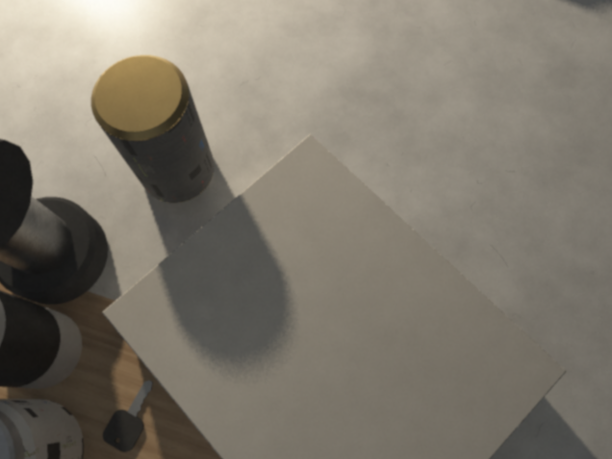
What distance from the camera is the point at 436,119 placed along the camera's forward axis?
477 mm

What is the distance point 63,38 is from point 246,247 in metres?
0.308

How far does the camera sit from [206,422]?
33.3 centimetres

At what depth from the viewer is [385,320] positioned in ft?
1.167

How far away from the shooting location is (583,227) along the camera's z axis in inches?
17.61

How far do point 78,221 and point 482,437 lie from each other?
328 millimetres

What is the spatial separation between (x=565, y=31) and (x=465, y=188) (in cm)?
19.7

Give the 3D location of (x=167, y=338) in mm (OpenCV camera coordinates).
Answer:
(-93, 73, 349)

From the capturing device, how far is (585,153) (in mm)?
469

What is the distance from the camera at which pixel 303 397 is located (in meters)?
0.339

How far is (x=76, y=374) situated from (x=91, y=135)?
210 mm

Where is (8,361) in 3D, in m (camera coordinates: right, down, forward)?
(-0.181, 0.080, 0.311)

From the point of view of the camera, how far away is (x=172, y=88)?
34.4 cm

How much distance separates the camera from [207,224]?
375mm
